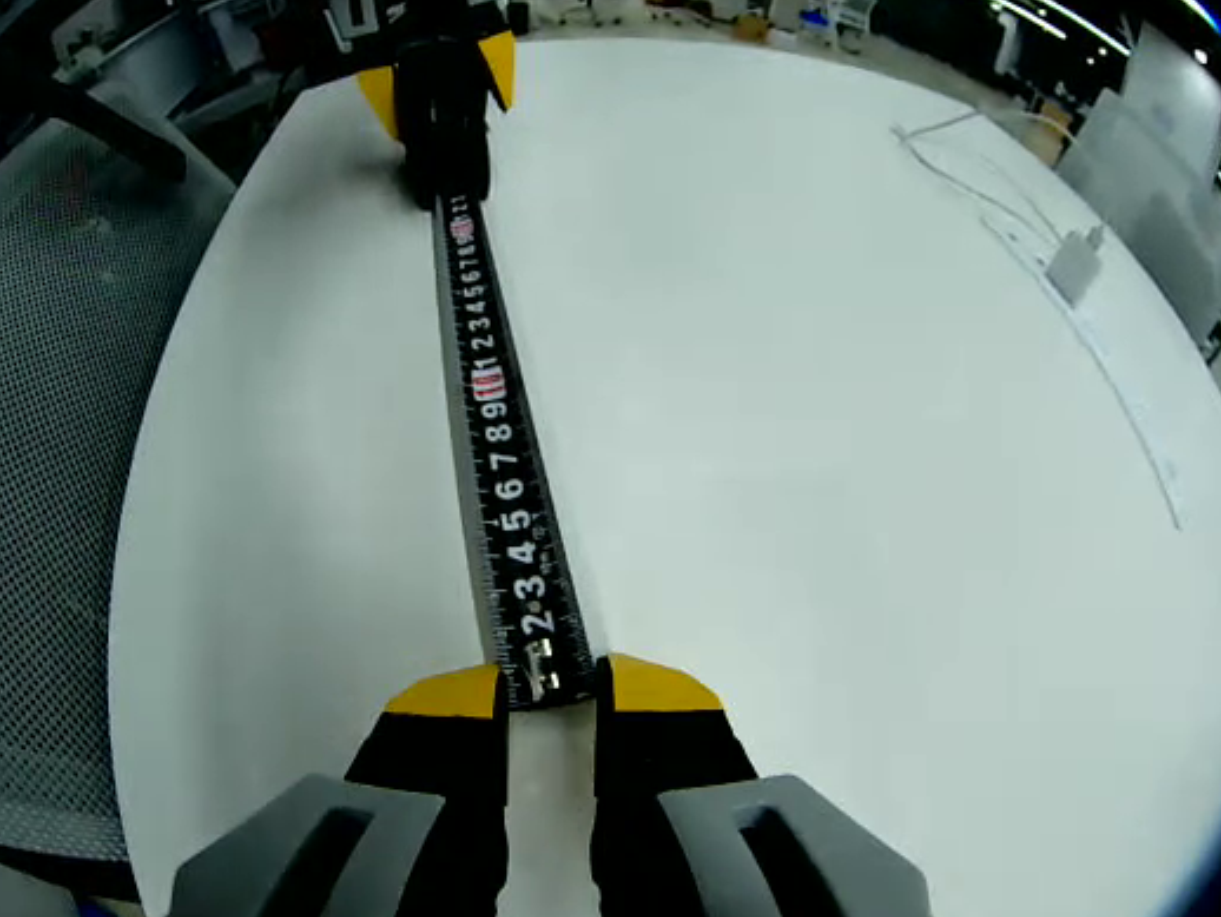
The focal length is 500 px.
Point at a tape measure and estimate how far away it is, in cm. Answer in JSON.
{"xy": [526, 592], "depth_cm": 12.3}
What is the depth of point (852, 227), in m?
0.25
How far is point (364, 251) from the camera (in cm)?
22.6
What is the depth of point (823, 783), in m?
0.10
